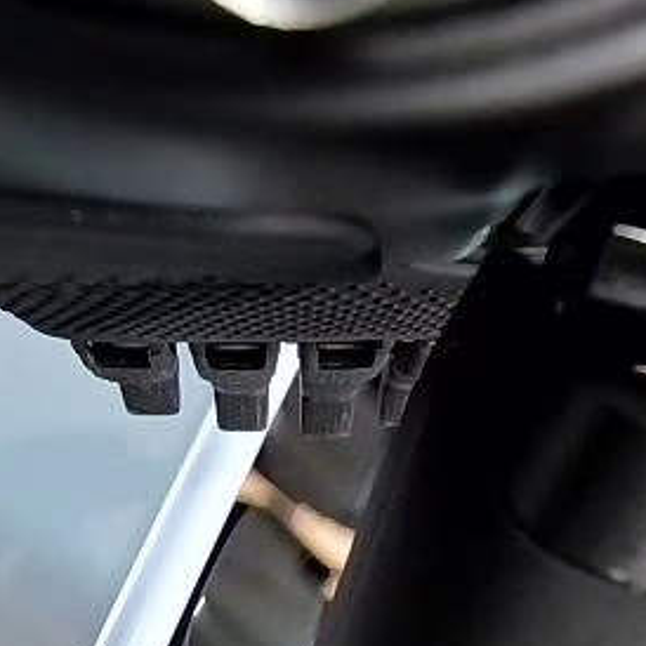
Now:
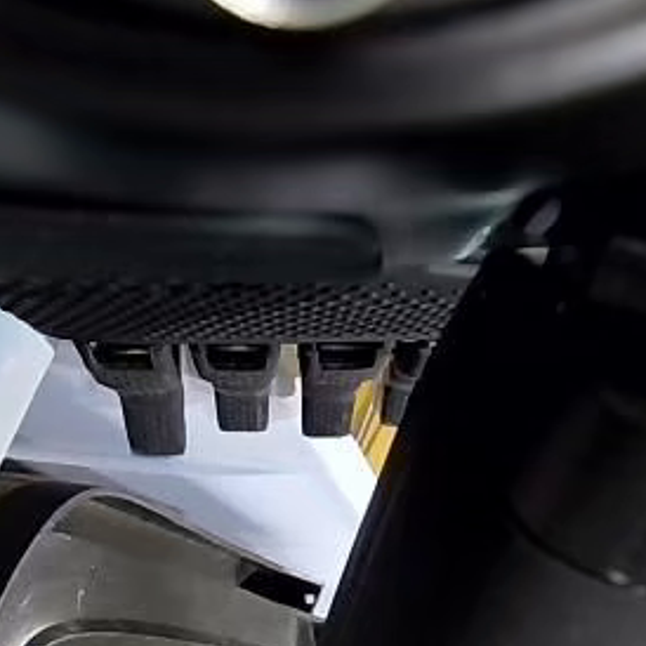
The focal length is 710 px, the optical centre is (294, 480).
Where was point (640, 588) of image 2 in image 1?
on the gripper
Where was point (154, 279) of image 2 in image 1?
on the gripper
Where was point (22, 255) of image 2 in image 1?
on the gripper
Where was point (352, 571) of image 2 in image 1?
on the gripper
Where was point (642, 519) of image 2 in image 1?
on the gripper
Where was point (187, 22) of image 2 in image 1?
on the gripper
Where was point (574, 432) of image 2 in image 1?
on the gripper
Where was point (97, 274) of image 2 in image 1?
on the gripper
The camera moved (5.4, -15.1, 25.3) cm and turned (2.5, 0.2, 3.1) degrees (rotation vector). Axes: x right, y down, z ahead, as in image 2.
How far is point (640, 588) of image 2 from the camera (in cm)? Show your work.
Same point in image 1: it moves with the camera, so can't triangulate
Estimated depth ≈ 5.7 cm
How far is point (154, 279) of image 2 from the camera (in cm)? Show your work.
Same point in image 1: it moves with the camera, so can't triangulate
Estimated depth ≈ 6.6 cm
